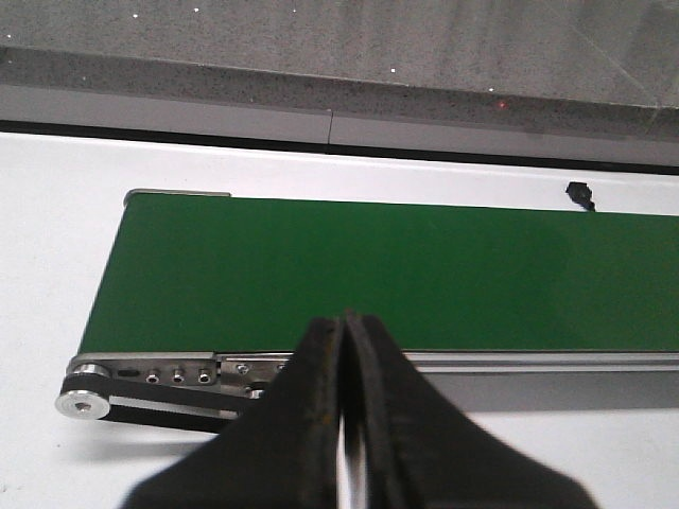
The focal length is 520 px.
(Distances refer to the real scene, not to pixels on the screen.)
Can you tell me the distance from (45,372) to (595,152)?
2.059 feet

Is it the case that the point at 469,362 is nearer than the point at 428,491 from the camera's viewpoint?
No

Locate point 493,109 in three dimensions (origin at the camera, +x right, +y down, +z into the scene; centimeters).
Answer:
(17.2, -13.6, 58.7)

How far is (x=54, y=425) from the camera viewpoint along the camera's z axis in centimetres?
33.2

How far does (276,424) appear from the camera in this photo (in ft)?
0.238

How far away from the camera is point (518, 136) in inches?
24.61

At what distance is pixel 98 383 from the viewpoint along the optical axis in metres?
0.282

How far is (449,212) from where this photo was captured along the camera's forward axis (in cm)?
44.1

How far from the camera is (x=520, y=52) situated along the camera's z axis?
67.7 centimetres

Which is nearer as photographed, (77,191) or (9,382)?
(9,382)

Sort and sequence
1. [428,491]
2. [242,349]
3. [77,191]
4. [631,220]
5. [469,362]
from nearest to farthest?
[428,491]
[242,349]
[469,362]
[631,220]
[77,191]

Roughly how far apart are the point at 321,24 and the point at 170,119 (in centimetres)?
22.9

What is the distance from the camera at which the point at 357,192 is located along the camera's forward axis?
565 mm

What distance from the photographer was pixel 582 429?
377 millimetres

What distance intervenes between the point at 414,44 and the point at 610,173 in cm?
29.6

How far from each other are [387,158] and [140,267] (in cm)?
35.4

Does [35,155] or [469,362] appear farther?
[35,155]

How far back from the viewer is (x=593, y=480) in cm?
34.8

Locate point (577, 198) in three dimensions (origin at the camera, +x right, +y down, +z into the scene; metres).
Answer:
(0.273, -0.037, 0.602)

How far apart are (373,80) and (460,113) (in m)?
0.109

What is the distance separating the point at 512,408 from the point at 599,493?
0.238 ft

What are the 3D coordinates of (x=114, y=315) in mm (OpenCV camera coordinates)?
(-137, 51, 318)

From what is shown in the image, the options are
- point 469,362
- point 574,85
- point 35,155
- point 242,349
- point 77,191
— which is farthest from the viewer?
point 574,85
